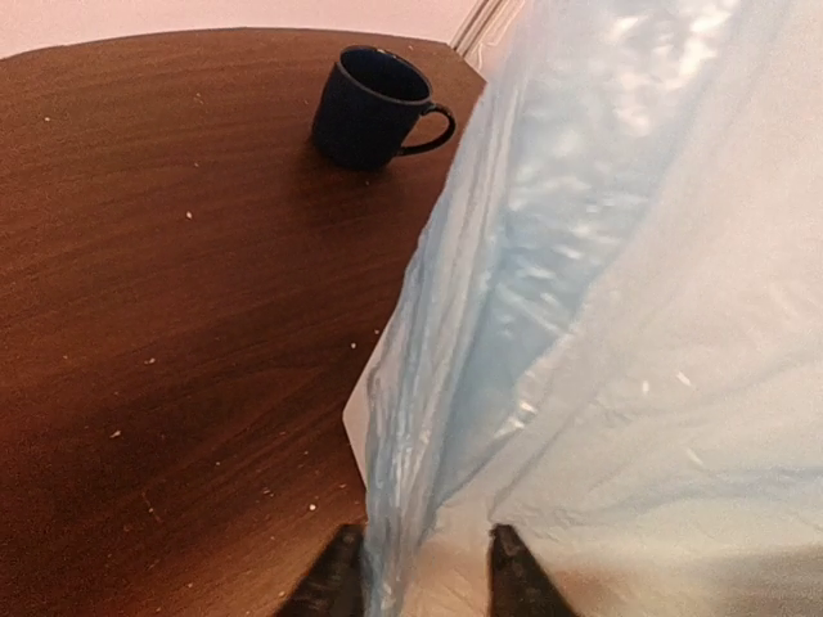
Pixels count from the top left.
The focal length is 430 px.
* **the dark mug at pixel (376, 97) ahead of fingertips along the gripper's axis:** 28.0 centimeters.
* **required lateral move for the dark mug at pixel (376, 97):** Left.
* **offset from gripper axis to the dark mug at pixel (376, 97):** Left by 3.9 centimeters; up by 12.0 centimeters.
